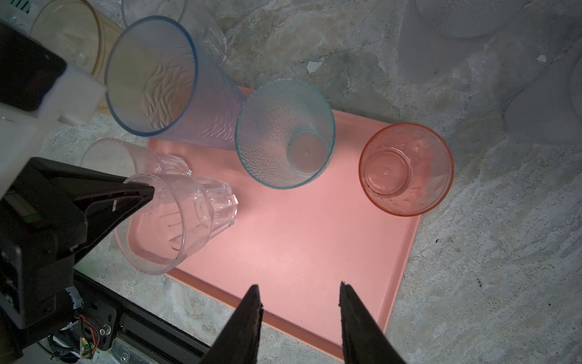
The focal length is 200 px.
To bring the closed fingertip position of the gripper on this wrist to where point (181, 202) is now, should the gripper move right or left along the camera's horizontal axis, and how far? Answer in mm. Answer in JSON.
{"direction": "left", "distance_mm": 104}

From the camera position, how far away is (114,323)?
0.315 meters

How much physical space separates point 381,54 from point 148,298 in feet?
1.521

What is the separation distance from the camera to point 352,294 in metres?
0.086

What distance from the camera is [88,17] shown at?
0.557ft

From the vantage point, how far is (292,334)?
26.1cm

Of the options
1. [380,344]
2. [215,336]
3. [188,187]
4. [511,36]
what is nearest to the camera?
[380,344]

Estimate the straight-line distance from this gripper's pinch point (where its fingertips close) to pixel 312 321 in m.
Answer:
0.207

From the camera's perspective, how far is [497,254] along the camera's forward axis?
228mm

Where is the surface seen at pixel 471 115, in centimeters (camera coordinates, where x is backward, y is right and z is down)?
(-23.5, 20.2, -6.9)

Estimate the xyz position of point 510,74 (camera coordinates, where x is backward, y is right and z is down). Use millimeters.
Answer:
(-228, 241, -110)

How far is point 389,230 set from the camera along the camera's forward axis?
0.248 m

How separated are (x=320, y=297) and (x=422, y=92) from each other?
0.267 metres

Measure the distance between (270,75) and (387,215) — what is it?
23.1cm

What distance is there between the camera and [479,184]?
0.232 meters

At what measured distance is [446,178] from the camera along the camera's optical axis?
17.2 cm

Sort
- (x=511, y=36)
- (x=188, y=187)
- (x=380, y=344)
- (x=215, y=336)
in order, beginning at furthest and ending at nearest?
(x=215, y=336) > (x=511, y=36) > (x=188, y=187) > (x=380, y=344)

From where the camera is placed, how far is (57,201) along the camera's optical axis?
0.377 ft

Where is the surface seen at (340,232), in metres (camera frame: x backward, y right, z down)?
(-0.259, 0.057, 0.062)

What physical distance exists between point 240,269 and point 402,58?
329 millimetres

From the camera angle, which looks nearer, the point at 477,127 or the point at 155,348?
the point at 477,127

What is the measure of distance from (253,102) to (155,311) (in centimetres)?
34.0

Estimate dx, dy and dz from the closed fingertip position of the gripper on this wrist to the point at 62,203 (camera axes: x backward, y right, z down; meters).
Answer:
(-0.021, -0.134, -0.038)

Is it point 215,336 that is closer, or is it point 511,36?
point 511,36

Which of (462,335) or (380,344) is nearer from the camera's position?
(380,344)

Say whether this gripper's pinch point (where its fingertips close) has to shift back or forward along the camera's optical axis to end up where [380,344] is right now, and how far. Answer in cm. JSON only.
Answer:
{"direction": "back", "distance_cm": 3.3}

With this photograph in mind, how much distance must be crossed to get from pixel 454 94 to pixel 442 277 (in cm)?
19.9
